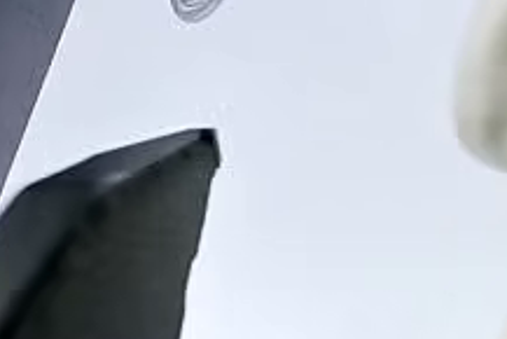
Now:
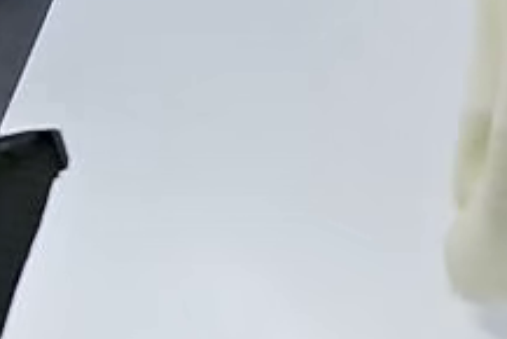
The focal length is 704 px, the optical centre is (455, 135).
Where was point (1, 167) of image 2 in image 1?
on the gripper
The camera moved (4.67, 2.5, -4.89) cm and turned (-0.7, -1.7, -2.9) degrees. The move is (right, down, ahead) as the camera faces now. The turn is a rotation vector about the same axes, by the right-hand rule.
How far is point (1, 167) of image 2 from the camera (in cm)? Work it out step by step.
Match in image 1: it moves with the camera, so can't triangulate
Depth by eye ≈ 8.5 cm
